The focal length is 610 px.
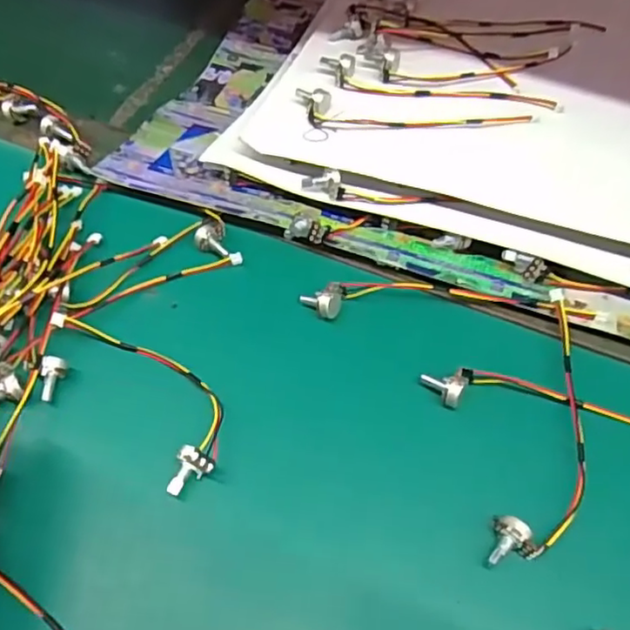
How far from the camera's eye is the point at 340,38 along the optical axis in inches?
18.87

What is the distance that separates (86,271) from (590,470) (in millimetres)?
307

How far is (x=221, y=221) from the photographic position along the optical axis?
0.404 m

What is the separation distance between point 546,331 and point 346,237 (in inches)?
5.29

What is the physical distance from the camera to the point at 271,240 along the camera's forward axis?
405 millimetres

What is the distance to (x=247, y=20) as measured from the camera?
565mm

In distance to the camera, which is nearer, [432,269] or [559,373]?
[559,373]

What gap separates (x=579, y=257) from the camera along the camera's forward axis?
1.233 ft

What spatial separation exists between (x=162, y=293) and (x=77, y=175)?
4.86 inches

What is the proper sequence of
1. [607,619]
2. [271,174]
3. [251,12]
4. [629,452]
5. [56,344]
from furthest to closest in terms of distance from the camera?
[251,12] → [271,174] → [56,344] → [629,452] → [607,619]

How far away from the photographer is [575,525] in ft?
0.985

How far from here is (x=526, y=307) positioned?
365 mm

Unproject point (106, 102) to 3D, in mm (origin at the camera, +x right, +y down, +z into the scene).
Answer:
(-175, -179, 516)

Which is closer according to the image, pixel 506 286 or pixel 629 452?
pixel 629 452

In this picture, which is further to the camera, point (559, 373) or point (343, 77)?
point (343, 77)

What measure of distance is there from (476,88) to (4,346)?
1.135 ft

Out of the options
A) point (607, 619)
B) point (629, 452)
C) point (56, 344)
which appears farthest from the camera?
point (56, 344)

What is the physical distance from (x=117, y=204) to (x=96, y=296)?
0.091 metres

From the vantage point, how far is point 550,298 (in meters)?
0.362

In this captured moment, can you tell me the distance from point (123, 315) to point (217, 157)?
128mm

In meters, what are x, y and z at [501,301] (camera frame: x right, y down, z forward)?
(0.113, -0.008, 0.370)

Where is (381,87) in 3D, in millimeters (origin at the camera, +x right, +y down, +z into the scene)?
(47, -160, 432)

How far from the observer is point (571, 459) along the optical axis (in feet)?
1.040
